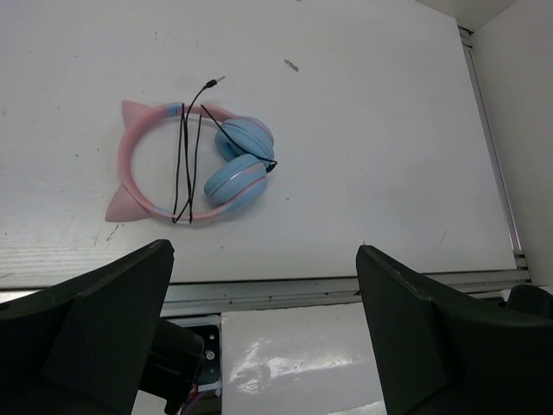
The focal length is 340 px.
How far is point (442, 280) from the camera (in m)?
0.662
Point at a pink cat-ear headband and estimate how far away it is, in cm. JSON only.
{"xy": [244, 142], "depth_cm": 45.7}
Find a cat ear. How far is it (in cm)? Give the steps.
Pixel: (123, 209)
Edges: (112, 221), (135, 199)
Apparent span = sqrt((135 - 112)**2 + (221 - 199)**2) = 32 px
Real span ~ 4.0 cm
Depth = focal length * real span / apparent span = 340 * 4.0 / 32 = 42.5 cm
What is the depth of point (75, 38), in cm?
46.4
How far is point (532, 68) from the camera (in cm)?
85.5
